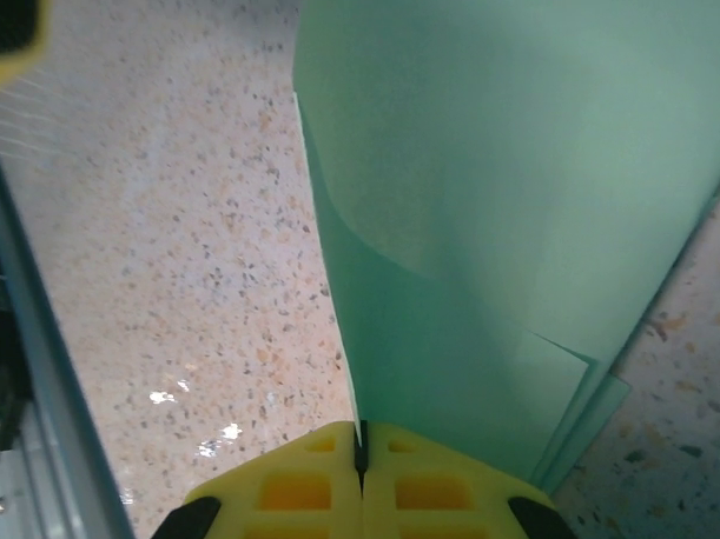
Going straight from the plane at (508, 201) to pixel (105, 439) covers 206 mm.
Looking through the camera, the plane at (508, 201) is about 96 mm away.
Along the camera's viewing axis, pixel (229, 220) is 162 mm out.
The camera is separated from pixel (596, 117) by 86 mm.
The range from the camera to pixel (105, 439) is 207 mm.
